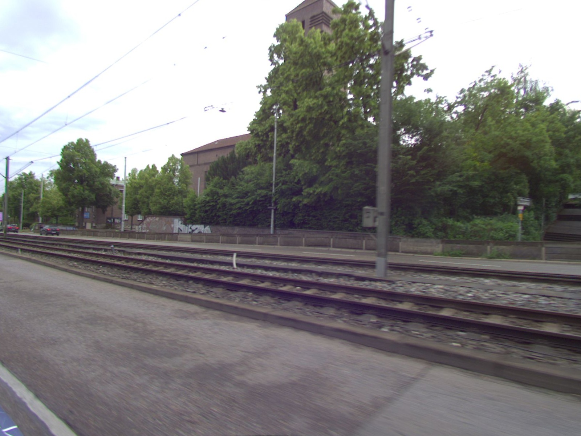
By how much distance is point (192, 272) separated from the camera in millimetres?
10449

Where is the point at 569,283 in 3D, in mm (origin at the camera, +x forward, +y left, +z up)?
(8509, -6206, -1413)

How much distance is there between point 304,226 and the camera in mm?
27070

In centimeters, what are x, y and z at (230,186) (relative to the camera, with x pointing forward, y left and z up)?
(3328, 561, 284)

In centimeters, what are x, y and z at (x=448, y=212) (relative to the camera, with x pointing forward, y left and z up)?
(2658, -1119, 40)

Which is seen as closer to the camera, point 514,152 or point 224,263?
point 224,263

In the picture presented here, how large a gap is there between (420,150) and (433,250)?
733 centimetres

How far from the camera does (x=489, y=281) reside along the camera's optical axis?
370 inches

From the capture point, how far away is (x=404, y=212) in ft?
71.2

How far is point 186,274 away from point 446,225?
54.8 feet

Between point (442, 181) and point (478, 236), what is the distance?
4.10 m

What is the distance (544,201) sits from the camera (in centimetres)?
2939

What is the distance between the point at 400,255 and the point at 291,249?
24.3 feet

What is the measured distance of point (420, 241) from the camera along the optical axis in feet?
71.1

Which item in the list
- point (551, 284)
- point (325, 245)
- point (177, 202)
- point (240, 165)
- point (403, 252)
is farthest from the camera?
point (177, 202)

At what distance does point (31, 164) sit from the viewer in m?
33.4

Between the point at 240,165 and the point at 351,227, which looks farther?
the point at 240,165

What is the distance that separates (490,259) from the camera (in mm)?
17736

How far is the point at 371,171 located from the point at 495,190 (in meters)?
10.2

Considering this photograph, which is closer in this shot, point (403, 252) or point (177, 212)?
point (403, 252)

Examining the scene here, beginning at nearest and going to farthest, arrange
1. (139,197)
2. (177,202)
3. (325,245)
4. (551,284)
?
(551,284)
(325,245)
(177,202)
(139,197)

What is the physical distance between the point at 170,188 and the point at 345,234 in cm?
3419

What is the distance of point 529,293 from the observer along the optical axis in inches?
289
